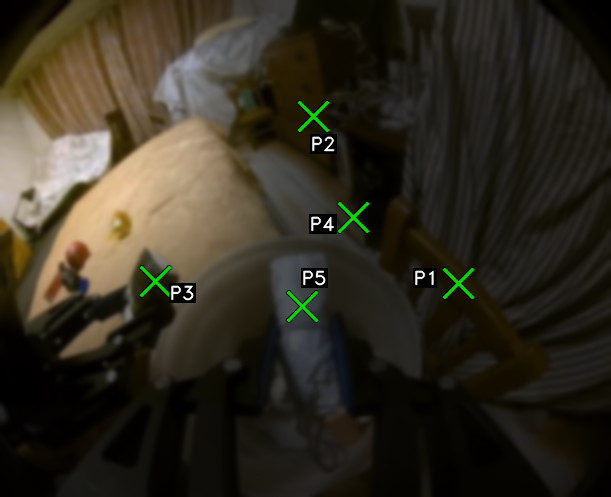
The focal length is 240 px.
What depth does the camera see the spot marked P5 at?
0.111 meters
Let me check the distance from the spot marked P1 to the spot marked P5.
0.194 meters
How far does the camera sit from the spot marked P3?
0.137 meters
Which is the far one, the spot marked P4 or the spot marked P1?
the spot marked P4
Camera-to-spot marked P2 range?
1.110 meters
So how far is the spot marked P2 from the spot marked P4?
0.610 meters
